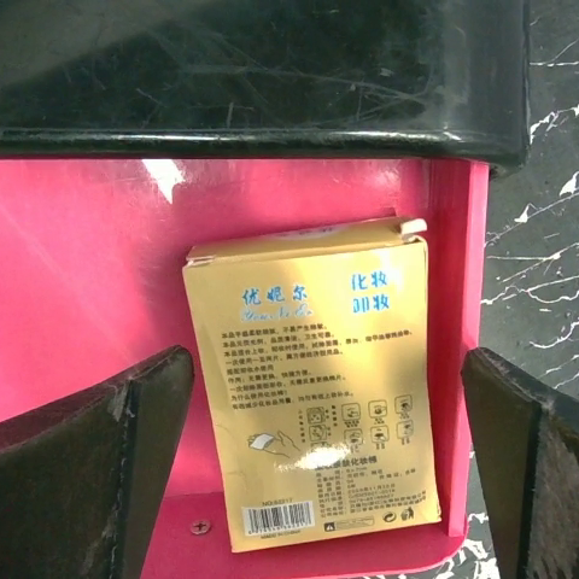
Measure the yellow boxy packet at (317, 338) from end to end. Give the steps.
Actual span ~ 9.4 cm
Opposite edges: (302, 232), (346, 535)
Span in the image = sqrt((346 - 302)**2 + (535 - 232)**2) = 306 px
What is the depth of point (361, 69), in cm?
11.2
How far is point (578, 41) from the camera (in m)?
0.304
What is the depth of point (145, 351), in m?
0.170
